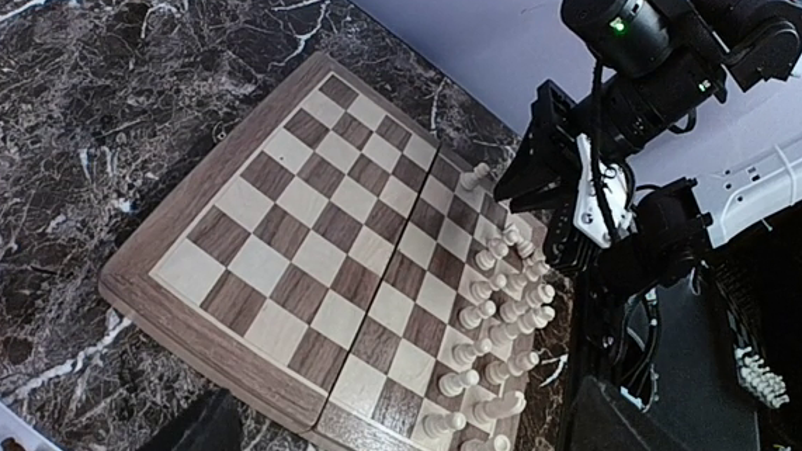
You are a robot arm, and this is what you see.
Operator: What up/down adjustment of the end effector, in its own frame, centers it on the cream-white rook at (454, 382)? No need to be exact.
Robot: down by 6 inches
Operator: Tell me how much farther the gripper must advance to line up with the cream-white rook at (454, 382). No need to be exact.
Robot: 6 inches
